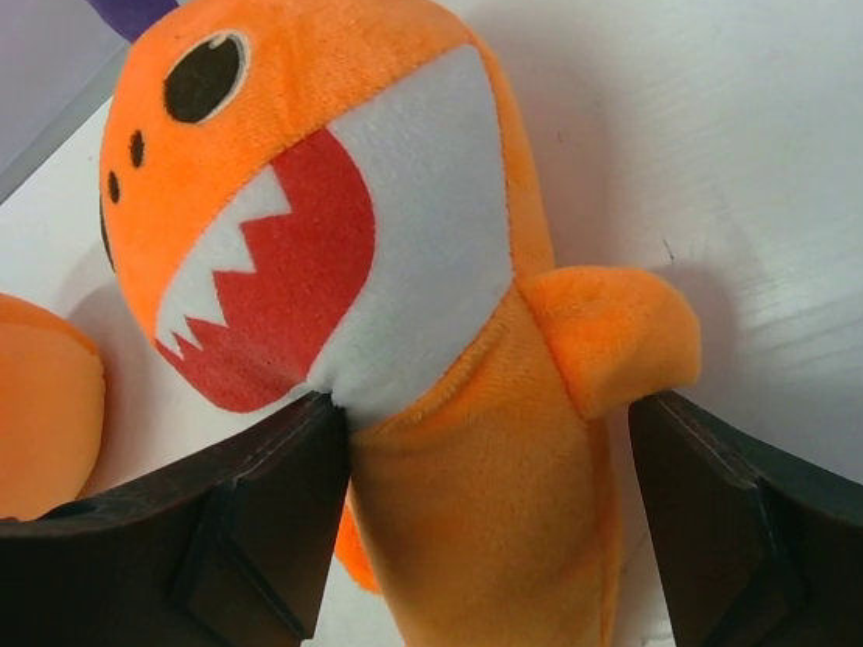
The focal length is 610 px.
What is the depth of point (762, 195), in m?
0.14
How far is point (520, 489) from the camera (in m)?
0.11
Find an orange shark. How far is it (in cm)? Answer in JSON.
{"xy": [322, 201], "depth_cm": 10.5}
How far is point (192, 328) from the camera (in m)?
0.12
